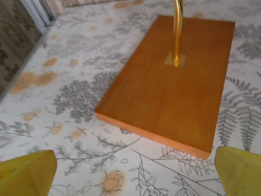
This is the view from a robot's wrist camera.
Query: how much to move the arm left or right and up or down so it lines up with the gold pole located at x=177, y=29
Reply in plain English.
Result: It needs 0.047 m right and 0.065 m up.
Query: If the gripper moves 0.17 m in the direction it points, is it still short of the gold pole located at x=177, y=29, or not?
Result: no
